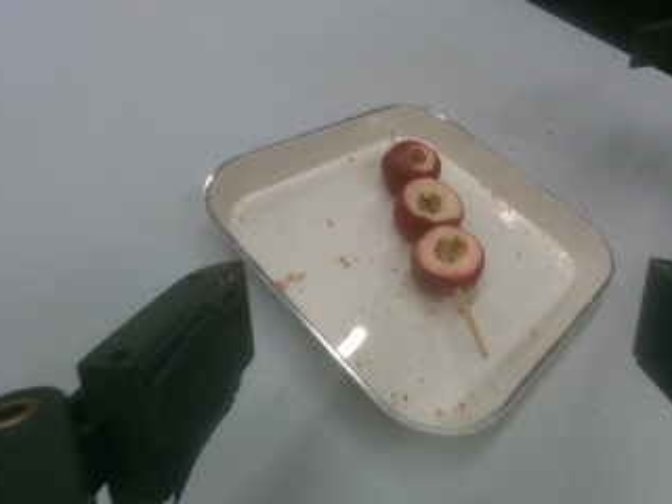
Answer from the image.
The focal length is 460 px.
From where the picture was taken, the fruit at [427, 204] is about 22 centimetres away.
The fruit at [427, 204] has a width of 3 centimetres.
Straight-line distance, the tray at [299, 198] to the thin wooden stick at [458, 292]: 9 centimetres.
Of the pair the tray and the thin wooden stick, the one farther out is the tray.
